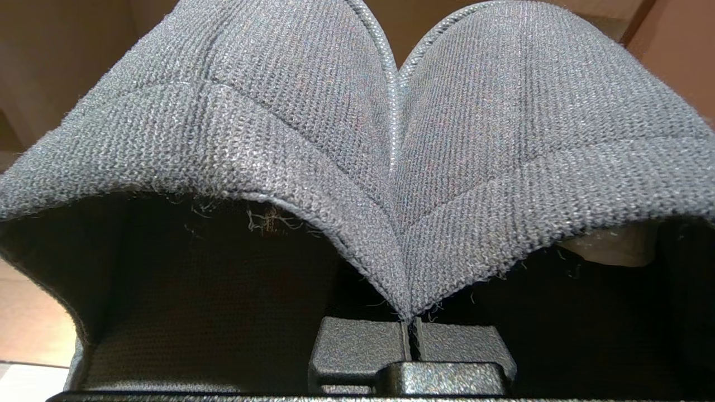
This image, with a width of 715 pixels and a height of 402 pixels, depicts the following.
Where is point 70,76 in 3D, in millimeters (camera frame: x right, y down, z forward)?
(-725, -312, 893)

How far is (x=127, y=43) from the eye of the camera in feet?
3.608

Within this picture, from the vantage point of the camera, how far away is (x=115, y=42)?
1.053 m

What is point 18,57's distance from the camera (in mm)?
752

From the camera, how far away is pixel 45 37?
812 mm

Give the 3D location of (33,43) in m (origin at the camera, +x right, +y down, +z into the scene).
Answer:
(-0.716, -0.345, 0.785)

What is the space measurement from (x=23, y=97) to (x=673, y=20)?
1.239 m

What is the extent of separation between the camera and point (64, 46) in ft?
2.842

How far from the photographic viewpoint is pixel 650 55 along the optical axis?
1.912 feet

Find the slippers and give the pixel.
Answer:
(279, 111)

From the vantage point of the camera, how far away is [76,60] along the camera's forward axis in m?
0.912

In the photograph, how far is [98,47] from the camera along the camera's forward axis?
38.82 inches
